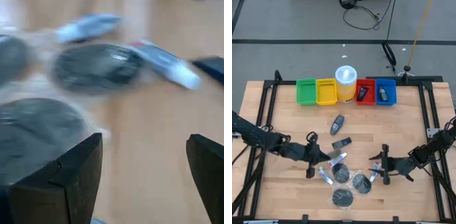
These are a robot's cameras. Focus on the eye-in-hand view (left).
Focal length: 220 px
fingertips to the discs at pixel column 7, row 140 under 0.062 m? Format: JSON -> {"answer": false}
